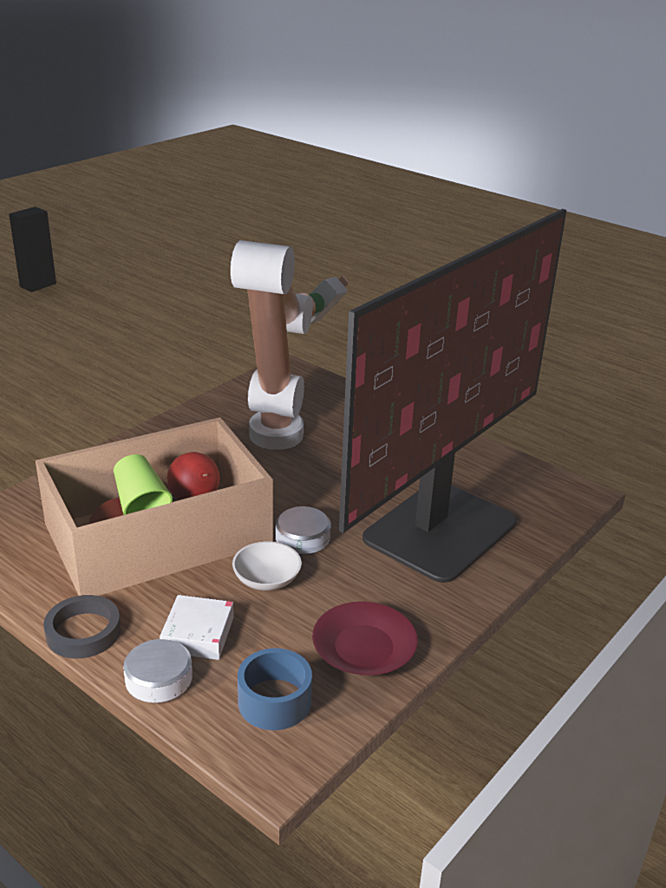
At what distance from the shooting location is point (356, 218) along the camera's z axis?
5.511 meters

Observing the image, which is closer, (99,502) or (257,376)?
(99,502)

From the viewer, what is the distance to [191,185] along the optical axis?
5.942m

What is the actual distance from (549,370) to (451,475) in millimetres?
2607

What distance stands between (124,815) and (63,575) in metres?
0.943

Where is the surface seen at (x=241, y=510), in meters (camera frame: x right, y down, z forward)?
(-0.136, 0.098, 1.427)

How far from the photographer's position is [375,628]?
1.332 m

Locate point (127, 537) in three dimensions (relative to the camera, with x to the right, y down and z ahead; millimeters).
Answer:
(-288, 131, 1351)

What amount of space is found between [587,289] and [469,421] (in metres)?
3.521

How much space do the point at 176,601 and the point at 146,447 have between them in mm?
299

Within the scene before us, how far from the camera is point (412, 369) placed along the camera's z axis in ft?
4.150

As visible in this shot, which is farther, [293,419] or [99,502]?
[293,419]

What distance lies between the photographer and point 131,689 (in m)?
1.209

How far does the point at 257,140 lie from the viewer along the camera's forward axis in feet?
22.507

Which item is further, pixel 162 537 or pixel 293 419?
pixel 293 419

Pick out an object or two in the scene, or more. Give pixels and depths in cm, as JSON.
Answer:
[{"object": "can", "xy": [303, 529], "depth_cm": 146.6}]

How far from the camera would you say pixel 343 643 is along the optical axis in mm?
1305

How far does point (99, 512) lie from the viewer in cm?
145.2
